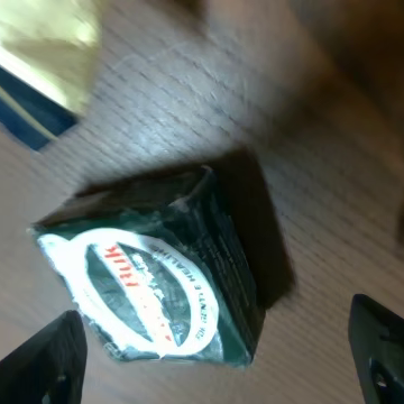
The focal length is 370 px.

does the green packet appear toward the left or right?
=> left
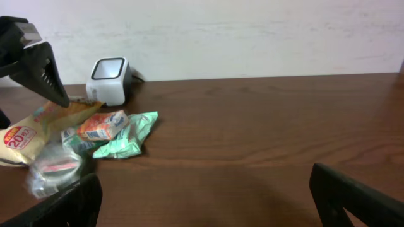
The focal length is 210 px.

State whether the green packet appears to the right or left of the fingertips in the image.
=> left
